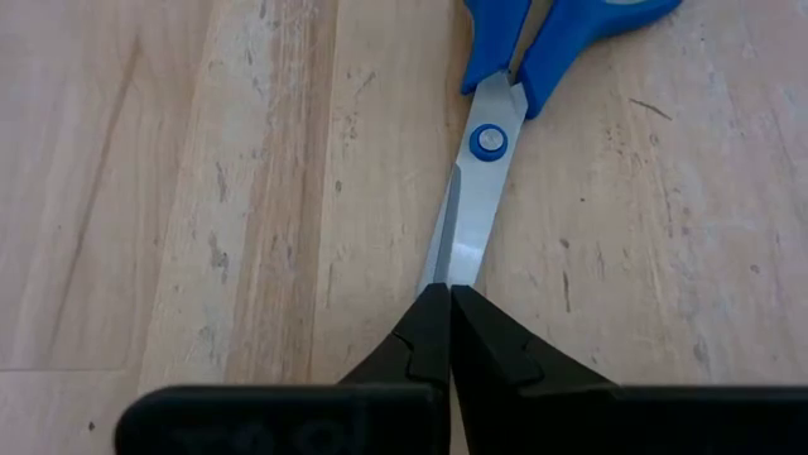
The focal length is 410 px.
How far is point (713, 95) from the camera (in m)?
0.128
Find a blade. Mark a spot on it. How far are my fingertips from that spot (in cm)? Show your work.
Where the fingertips would meet: at (447, 300), depth ≈ 10.9 cm
Blade: at (463, 223), depth ≈ 11.1 cm
Ahead = object depth - fingertip depth = 11.1 - 10.9 = 0.2 cm
Right of the fingertips ≈ 0.5 cm
Down from the fingertips ≈ -2.0 cm
Straight-line distance = sqrt(ahead^2 + right^2 + down^2) = sqrt(0.2^2 + 0.5^2 + (-2.0)^2) = 2.1 cm
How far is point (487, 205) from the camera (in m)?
0.112
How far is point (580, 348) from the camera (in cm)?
10.8
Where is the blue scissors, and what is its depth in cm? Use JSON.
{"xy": [582, 20], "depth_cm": 11.7}
